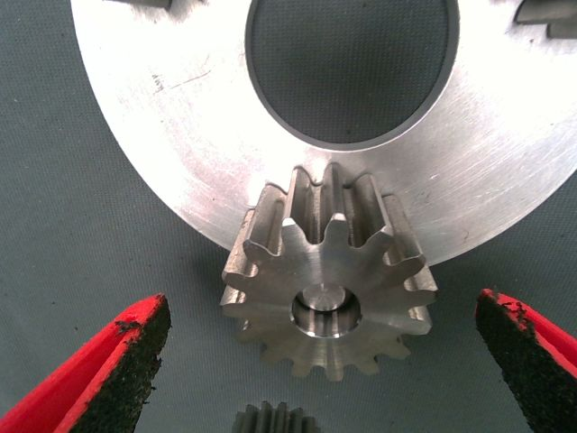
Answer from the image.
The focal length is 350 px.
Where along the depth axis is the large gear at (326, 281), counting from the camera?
About 7.9 cm.
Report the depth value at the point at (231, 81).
The depth is 9.0 cm.
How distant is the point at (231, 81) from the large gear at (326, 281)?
Straight line: 5.6 cm.
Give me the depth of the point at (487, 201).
About 9.9 cm.
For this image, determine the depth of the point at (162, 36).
The point at (162, 36) sits about 8.5 cm away.
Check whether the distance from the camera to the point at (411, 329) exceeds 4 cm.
yep
